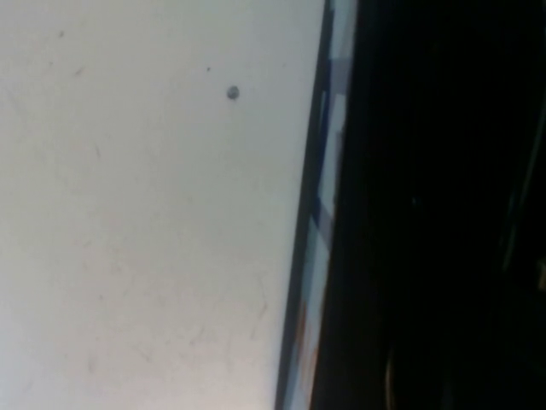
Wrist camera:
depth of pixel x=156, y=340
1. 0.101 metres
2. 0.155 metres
2
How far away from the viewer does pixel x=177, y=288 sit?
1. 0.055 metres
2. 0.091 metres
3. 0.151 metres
3
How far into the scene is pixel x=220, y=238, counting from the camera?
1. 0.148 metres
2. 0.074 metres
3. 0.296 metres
1
